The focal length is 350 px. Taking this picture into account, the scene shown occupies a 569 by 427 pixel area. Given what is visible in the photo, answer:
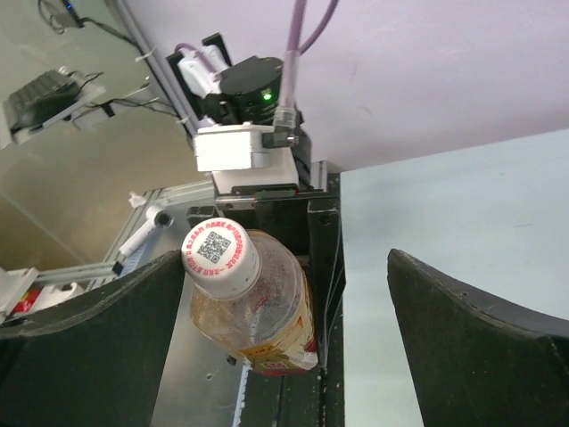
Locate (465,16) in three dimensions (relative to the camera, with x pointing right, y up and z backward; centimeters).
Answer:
(33.6, 36.7, -64.1)

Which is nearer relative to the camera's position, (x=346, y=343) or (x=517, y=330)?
(x=517, y=330)

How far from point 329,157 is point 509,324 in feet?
2.76

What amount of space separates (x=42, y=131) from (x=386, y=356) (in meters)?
0.67

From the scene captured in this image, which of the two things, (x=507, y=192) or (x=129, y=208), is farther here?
(x=129, y=208)

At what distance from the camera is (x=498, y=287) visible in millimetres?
524

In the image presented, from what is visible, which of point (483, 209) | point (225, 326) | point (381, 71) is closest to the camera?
point (225, 326)

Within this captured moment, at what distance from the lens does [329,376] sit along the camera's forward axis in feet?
1.69

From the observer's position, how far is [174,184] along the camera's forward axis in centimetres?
105.6

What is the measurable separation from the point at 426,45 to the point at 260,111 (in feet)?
1.83

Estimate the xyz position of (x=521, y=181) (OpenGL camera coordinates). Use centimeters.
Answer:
(45.1, 6.1, -65.3)

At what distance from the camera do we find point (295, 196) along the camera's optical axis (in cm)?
25.9

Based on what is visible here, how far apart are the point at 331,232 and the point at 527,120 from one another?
0.75m

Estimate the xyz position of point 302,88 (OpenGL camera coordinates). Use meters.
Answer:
(0.041, 0.278, -0.777)

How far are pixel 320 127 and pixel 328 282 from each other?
24.80 inches

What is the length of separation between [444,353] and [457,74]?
2.516 feet

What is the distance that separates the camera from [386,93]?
0.76m

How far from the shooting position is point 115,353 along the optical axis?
9.0 cm

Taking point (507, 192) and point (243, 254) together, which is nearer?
point (243, 254)

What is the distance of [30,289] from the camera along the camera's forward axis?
880 millimetres

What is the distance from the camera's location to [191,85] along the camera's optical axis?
0.52 metres

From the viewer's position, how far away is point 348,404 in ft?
1.56

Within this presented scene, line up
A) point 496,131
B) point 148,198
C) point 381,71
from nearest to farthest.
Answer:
point 381,71, point 496,131, point 148,198
